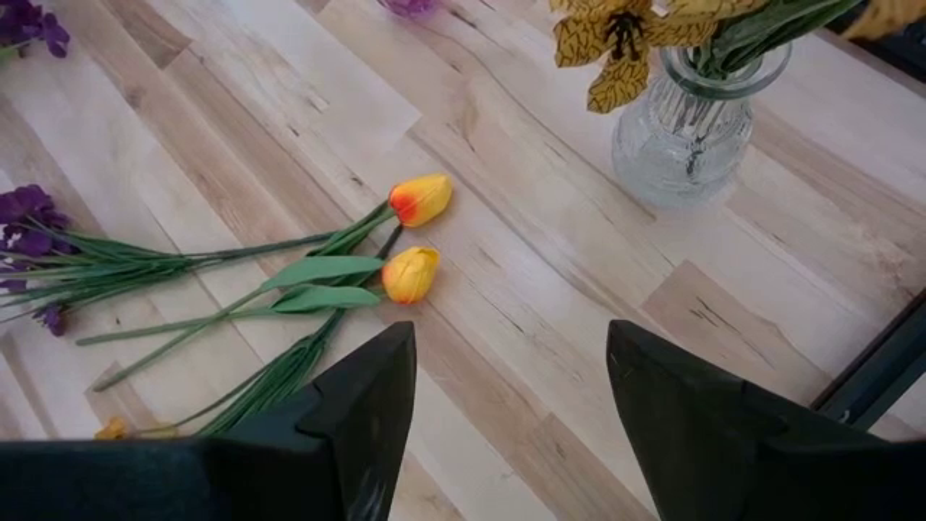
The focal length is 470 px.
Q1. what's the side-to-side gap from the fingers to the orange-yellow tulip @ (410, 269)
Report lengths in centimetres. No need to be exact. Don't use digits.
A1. Left: five centimetres

